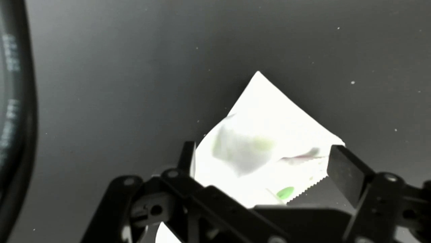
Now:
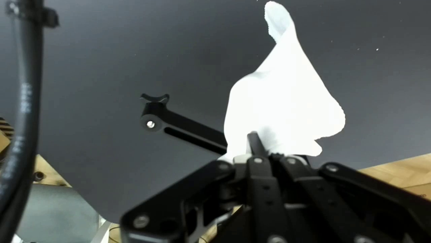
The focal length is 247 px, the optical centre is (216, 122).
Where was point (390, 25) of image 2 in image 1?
out of view
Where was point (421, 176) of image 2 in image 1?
out of view
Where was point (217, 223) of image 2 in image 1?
moved
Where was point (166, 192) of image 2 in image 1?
on the gripper
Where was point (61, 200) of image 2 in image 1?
out of view
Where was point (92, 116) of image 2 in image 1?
out of view
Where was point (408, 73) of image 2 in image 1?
out of view
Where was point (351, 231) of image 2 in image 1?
on the gripper
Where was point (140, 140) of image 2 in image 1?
out of view
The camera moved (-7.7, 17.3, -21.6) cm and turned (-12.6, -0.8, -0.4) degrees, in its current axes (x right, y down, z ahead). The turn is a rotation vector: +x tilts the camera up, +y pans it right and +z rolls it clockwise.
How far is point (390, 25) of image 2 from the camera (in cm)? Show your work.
In image 1: out of view, so can't triangulate
Depth by eye ≈ 44.5 cm
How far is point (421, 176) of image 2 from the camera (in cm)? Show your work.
In image 1: out of view, so can't triangulate
Depth by eye ≈ 182.7 cm
